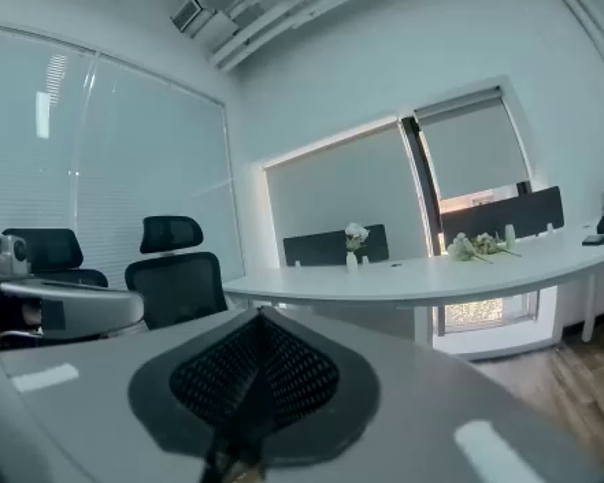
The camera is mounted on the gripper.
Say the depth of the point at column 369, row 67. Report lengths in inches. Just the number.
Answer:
47.6
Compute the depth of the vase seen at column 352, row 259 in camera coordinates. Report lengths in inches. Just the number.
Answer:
48.4
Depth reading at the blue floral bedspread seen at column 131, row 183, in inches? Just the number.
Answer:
Can't see any blue floral bedspread
